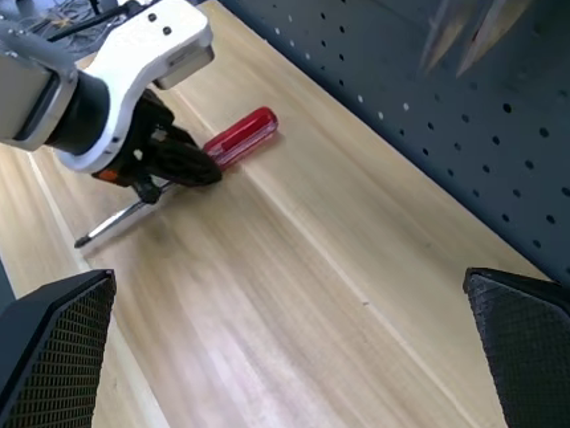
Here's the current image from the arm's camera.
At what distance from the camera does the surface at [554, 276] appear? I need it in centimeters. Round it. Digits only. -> 33
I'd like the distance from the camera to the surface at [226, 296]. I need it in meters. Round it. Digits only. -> 0.35
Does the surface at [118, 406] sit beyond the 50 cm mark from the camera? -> no
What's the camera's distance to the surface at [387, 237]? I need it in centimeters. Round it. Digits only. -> 37
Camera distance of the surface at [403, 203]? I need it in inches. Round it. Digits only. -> 15
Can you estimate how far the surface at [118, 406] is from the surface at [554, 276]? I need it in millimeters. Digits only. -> 276
